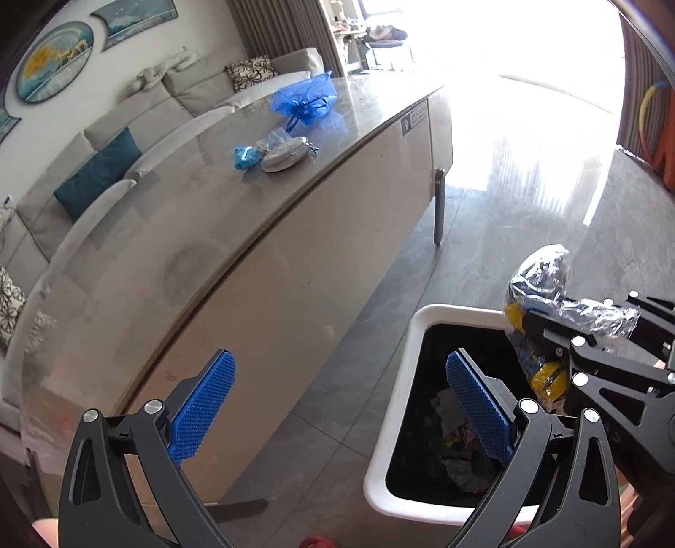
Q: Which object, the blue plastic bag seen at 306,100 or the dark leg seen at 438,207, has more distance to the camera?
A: The dark leg is the more distant one.
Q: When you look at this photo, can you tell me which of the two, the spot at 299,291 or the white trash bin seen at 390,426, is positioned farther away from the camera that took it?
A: The spot at 299,291 is more distant.
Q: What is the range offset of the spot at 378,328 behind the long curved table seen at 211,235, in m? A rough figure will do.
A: My estimate is 0.37 metres.
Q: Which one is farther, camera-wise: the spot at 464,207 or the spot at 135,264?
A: My answer is the spot at 464,207.
